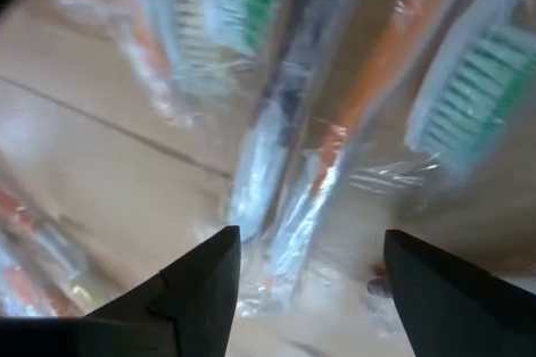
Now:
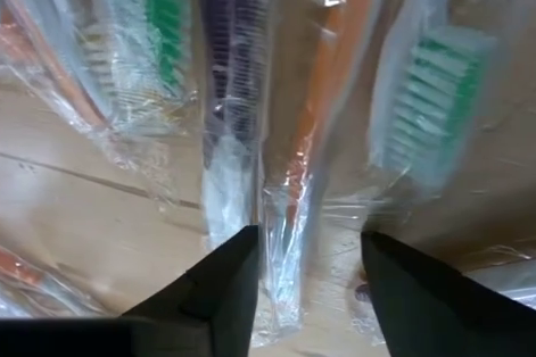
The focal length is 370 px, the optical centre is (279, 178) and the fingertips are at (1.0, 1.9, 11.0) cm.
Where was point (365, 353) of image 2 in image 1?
[370, 348]
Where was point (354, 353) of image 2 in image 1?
[355, 348]
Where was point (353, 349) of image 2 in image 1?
[354, 344]
